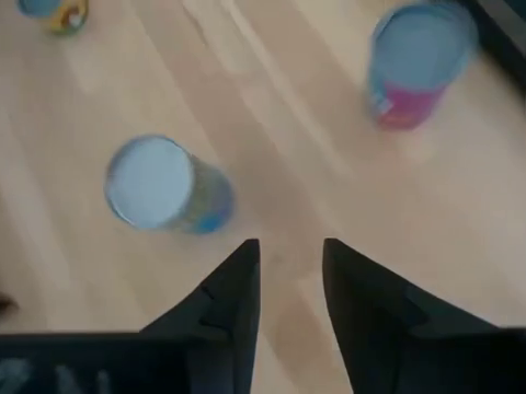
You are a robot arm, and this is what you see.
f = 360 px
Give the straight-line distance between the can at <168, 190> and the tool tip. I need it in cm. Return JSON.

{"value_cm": 15.0}

